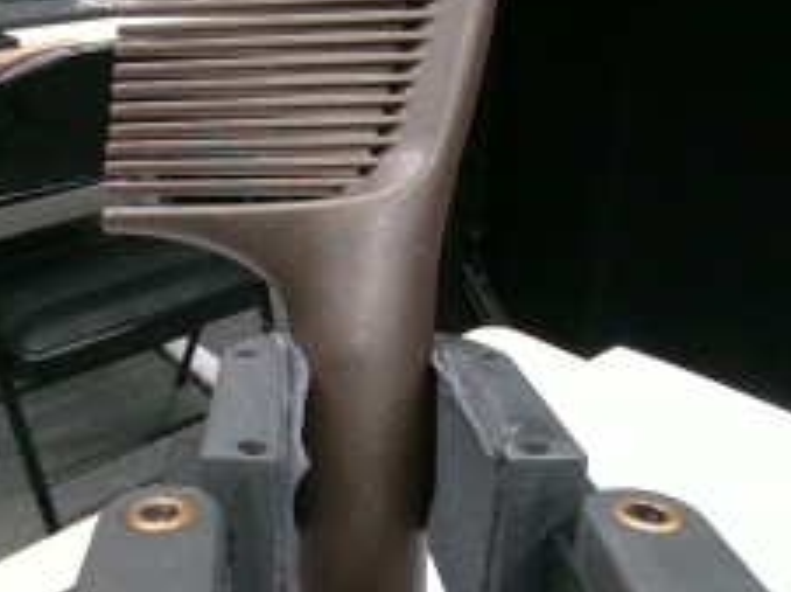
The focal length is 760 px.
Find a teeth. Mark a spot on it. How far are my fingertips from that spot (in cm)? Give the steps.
Where the fingertips would meet: pixel (376, 413), depth ≈ 11.2 cm
Teeth: pixel (267, 71), depth ≈ 10.0 cm
Forward = object depth - fingertip depth = 10.0 - 11.2 = -1.2 cm
Right of the fingertips ≈ -1.5 cm
Down from the fingertips ≈ -4.5 cm
Distance = √(forward² + right² + down²) = √((-1.2)² + (-1.5)² + (-4.5)²) = 4.9 cm
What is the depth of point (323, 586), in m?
0.10
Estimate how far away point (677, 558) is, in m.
0.07
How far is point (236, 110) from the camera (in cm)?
10.1
